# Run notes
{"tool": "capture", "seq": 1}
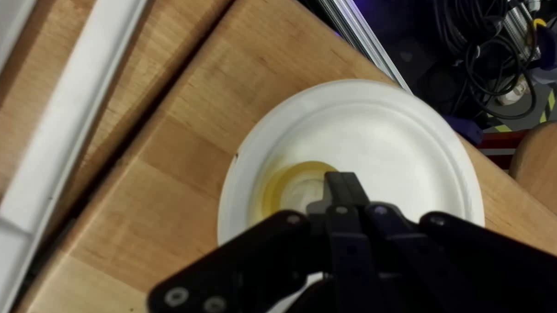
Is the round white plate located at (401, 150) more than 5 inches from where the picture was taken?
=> Yes.
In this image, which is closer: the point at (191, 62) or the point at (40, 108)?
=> The point at (40, 108).
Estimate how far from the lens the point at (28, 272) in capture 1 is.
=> 5.8 inches.
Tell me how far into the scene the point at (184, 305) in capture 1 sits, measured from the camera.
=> 3.2 inches.
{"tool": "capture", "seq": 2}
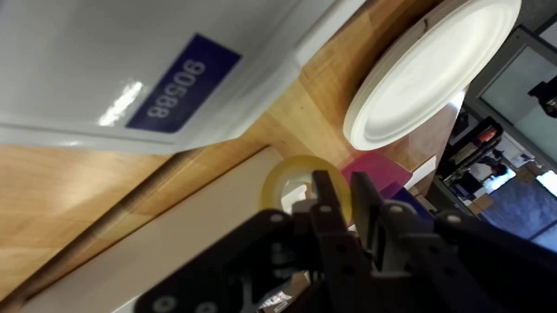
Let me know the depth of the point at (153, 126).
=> 4.4 inches.
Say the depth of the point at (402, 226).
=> 4.5 inches.
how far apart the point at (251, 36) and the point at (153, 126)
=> 1.7 inches.
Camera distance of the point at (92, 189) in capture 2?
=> 6.7 inches.
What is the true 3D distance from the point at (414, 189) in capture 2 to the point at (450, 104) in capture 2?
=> 26.9 inches.
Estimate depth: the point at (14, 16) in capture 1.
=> 5.5 inches.
